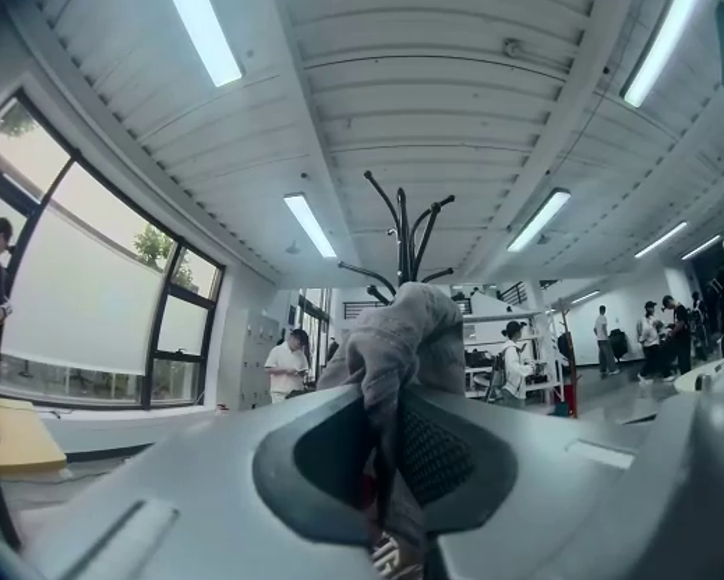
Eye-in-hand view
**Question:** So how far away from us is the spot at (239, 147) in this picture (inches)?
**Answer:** 59.9

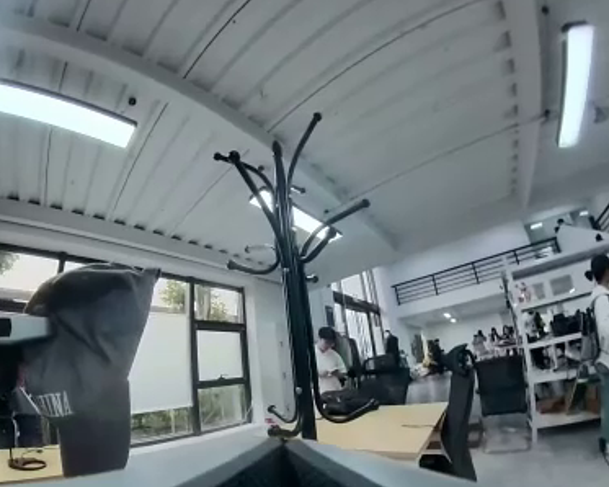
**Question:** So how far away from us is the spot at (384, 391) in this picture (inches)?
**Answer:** 73.6

